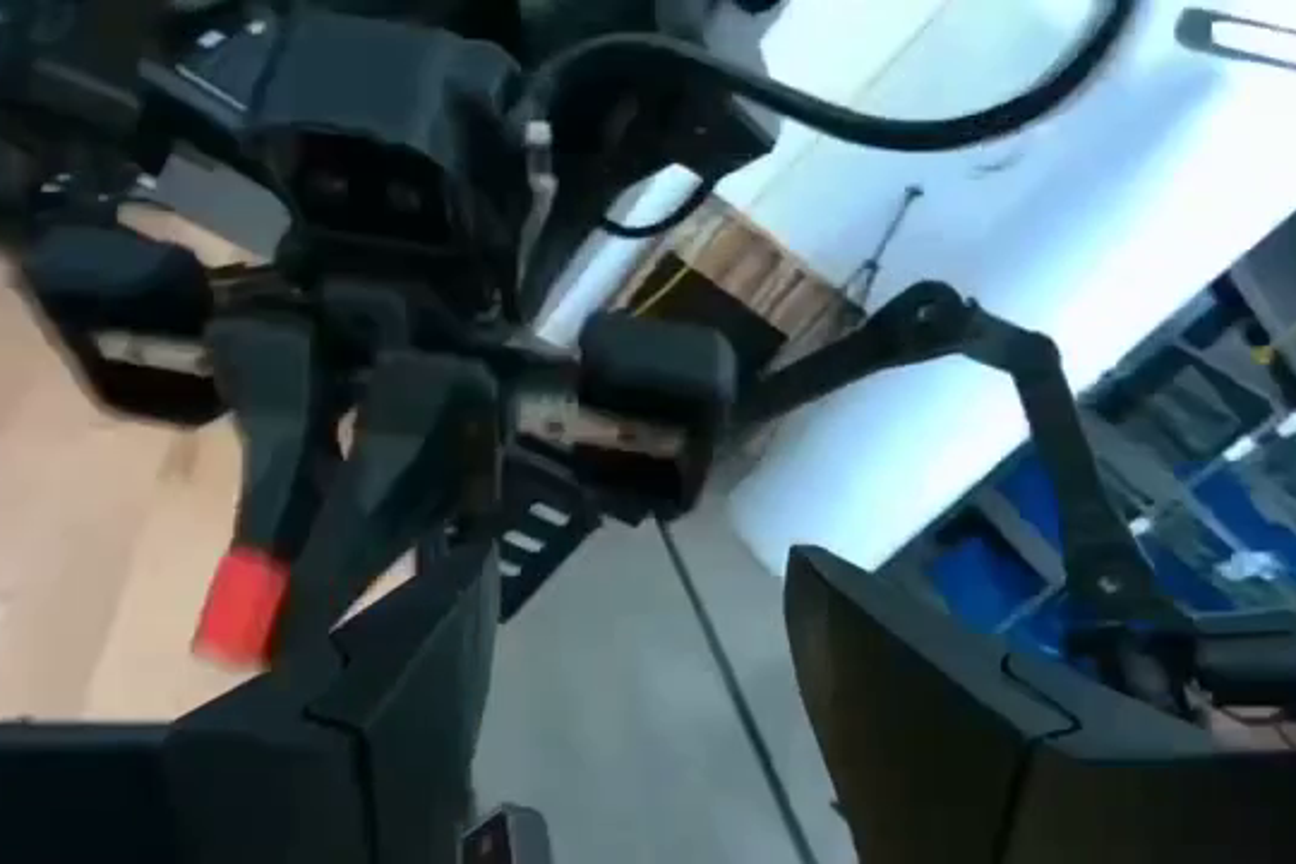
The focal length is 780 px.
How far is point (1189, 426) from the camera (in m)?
3.661
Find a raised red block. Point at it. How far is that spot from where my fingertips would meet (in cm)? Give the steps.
Where the fingertips would meet: pixel (638, 575), depth ≈ 11.0 cm
Raised red block: pixel (241, 603), depth ≈ 16.6 cm
Ahead = object depth - fingertip depth = 16.6 - 11.0 = 5.6 cm
Right of the fingertips ≈ -8.0 cm
Down from the fingertips ≈ 1.6 cm
Straight-line distance = √(ahead² + right² + down²) = √(5.6² + (-8.0)² + 1.6²) = 9.9 cm
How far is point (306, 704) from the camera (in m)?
0.061
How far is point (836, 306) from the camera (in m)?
3.624
